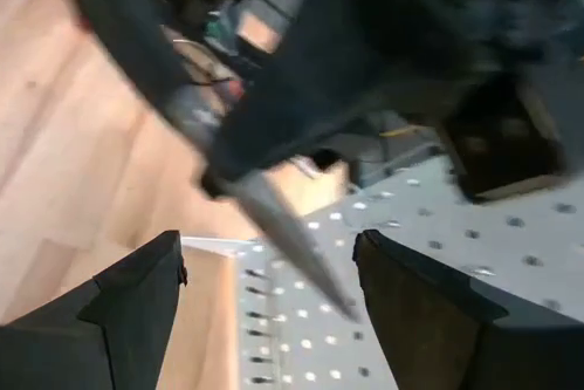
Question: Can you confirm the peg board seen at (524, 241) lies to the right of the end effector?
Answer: Yes

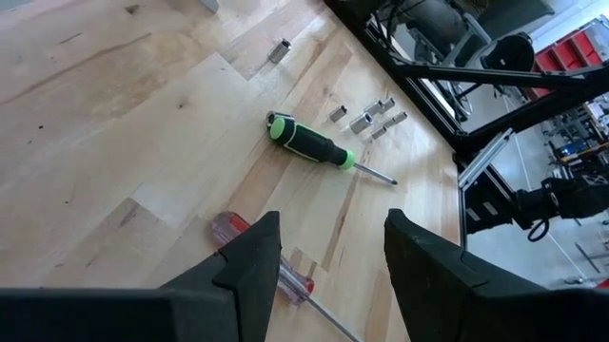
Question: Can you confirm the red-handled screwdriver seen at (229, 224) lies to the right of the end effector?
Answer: No

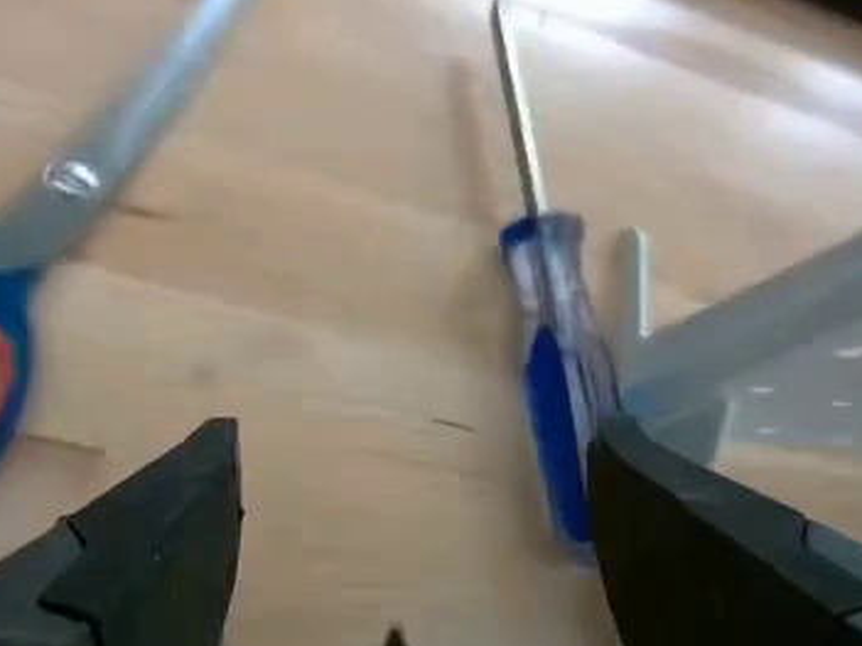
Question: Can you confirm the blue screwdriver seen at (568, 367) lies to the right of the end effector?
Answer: Yes

